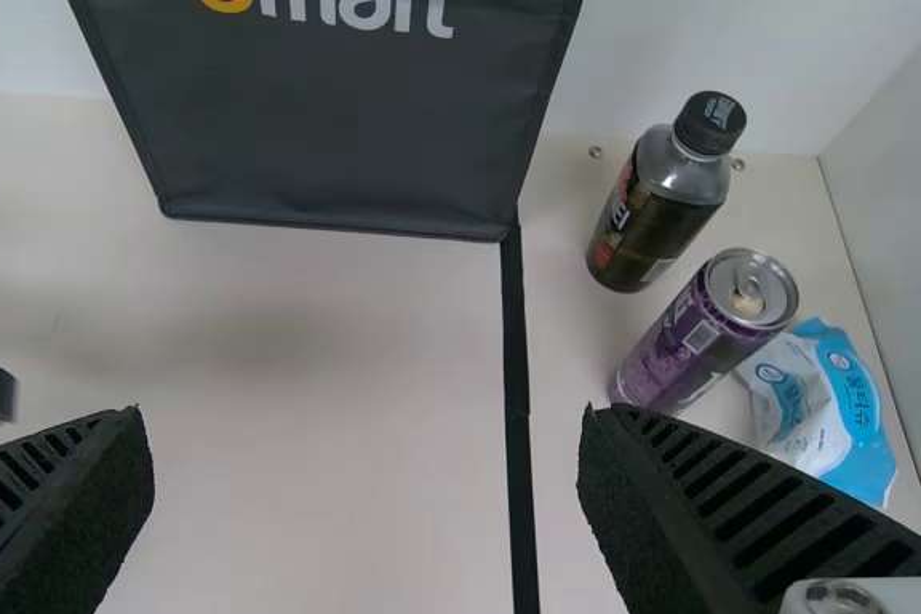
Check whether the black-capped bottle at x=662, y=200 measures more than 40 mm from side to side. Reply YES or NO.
YES.
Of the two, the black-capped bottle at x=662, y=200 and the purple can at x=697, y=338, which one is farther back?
The black-capped bottle.
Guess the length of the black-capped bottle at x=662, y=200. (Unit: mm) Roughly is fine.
Around 167 mm.
